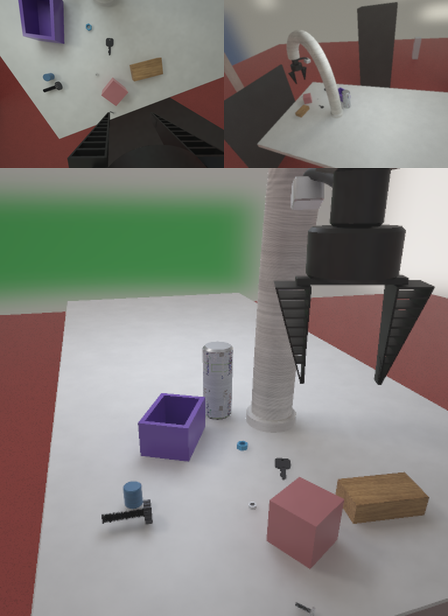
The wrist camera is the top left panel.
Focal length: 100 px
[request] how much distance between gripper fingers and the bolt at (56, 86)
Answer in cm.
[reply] 26.6 centimeters
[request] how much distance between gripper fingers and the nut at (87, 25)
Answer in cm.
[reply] 28.9 centimeters
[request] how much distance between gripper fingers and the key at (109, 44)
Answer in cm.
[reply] 24.3 centimeters
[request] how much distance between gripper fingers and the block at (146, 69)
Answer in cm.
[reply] 20.1 centimeters
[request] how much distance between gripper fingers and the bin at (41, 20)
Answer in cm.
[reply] 36.3 centimeters
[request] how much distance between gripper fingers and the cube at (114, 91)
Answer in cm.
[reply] 14.2 centimeters
